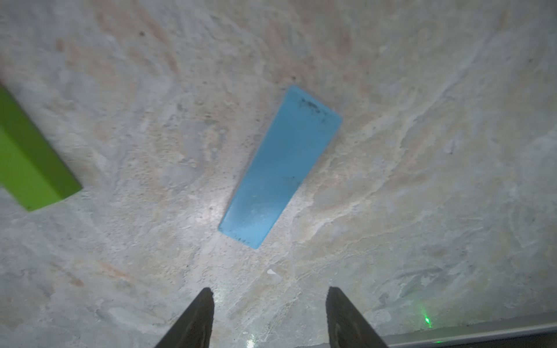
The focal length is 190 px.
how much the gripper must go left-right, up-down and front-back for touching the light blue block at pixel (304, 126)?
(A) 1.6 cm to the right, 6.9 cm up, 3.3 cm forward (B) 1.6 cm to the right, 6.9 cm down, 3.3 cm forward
A
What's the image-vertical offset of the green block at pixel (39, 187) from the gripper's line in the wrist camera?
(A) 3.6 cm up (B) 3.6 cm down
A
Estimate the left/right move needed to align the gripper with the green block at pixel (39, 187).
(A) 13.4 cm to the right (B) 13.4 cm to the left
B
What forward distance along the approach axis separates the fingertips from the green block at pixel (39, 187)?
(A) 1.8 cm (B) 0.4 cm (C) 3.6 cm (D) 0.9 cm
C
